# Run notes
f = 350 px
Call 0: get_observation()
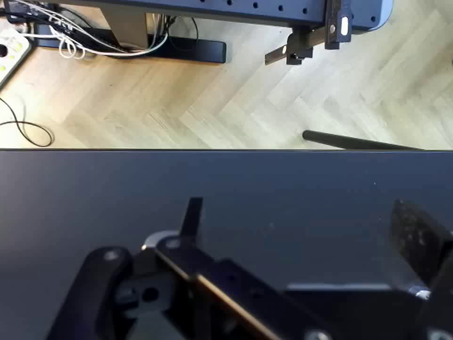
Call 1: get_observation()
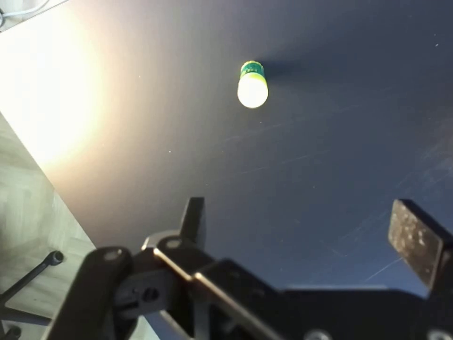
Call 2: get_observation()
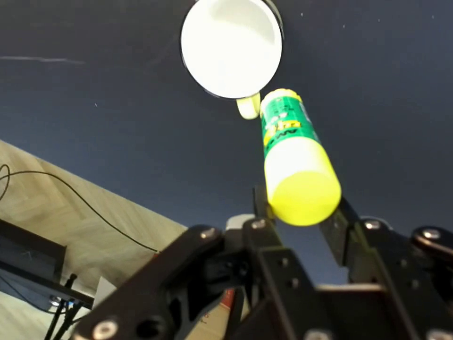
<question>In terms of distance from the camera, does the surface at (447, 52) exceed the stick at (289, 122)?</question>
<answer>yep</answer>
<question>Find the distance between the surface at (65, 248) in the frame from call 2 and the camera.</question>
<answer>1.77 m</answer>
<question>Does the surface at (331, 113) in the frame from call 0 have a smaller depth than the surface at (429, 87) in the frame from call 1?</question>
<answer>nope</answer>
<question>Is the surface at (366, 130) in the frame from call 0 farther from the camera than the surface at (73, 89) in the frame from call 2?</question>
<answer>yep</answer>
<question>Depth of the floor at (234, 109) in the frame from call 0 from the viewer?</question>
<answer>1.30 m</answer>
